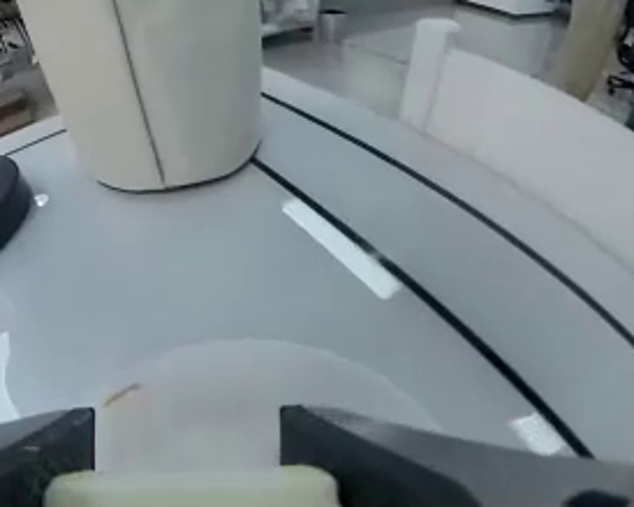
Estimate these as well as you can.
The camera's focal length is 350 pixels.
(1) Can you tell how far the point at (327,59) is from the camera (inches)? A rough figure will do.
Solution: 110 in
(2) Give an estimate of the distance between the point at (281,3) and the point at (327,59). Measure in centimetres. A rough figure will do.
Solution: 76 cm
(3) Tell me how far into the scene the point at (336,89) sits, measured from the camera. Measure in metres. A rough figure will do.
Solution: 2.39 m
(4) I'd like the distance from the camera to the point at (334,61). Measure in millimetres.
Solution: 2768 mm
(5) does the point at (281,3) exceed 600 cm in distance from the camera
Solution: nope
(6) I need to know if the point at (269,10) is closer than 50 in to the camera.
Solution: nope
